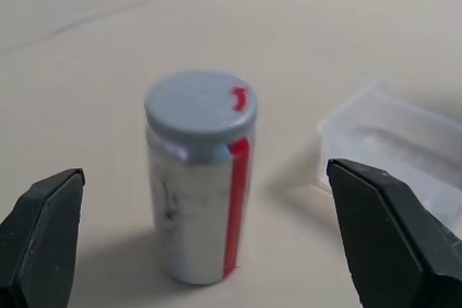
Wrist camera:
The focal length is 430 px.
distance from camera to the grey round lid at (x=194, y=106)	17.9 cm
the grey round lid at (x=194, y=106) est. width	4.6 cm
